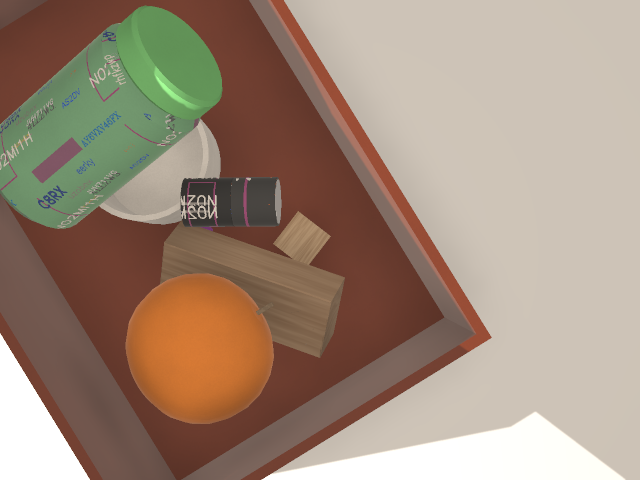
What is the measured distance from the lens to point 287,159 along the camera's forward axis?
81.5cm

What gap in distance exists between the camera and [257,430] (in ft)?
2.670

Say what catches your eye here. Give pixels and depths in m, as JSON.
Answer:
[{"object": "battery", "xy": [231, 202], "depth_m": 0.698}, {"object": "block", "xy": [264, 282], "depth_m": 0.756}]

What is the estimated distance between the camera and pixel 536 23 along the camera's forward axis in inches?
32.24

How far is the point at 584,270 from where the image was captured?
818mm

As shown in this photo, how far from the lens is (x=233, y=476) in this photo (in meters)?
0.675

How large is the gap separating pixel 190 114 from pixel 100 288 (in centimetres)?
20.6

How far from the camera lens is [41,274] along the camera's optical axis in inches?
31.11

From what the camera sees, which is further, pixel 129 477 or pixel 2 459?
pixel 2 459

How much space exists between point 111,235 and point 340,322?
0.486 ft

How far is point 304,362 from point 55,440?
15.8 cm

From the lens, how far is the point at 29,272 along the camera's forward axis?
2.500 ft

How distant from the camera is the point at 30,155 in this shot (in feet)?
2.160

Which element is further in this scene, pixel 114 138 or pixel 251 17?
pixel 251 17

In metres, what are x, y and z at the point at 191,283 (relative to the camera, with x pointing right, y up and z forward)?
(-0.069, -0.023, 0.723)

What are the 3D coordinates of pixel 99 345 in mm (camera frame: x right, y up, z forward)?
(-133, -64, 814)

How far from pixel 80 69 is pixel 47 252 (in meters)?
0.200
